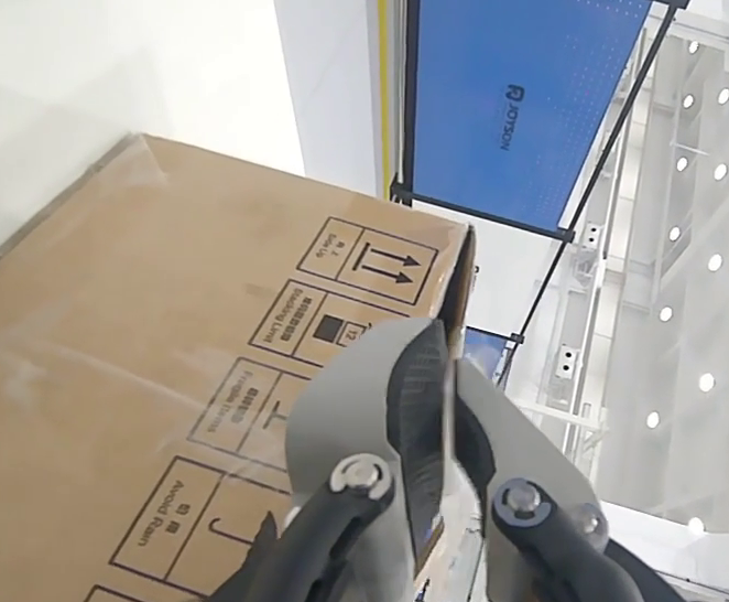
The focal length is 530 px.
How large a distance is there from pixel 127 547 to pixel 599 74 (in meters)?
2.649

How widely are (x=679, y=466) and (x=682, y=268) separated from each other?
143.47 inches

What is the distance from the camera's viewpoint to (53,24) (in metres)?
0.213

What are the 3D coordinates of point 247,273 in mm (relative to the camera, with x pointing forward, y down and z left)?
(208, -10, 43)

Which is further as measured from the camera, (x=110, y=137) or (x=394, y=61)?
(x=394, y=61)

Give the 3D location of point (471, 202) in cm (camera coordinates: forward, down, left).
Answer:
(324.4, -60.4, -65.9)

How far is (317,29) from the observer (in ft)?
5.981

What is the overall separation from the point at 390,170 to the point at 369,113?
0.634 metres

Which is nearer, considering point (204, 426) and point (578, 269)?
point (204, 426)

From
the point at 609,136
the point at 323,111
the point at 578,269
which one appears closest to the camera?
the point at 323,111

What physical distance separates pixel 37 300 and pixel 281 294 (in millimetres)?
83

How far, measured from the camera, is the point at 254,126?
1.217 ft

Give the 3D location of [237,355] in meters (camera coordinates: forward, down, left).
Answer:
(0.184, 0.019, 0.042)

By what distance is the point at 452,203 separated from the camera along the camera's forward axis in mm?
3325

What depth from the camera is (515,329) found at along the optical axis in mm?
4179

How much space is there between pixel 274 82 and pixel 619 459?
31.550 feet

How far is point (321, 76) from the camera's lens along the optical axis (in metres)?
1.955

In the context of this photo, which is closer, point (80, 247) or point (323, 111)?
point (80, 247)

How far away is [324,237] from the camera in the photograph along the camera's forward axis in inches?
8.72

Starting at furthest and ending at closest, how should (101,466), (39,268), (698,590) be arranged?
1. (698,590)
2. (39,268)
3. (101,466)

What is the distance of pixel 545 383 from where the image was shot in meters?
8.936

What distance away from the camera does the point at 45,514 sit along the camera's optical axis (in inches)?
5.88

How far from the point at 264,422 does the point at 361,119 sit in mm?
2464
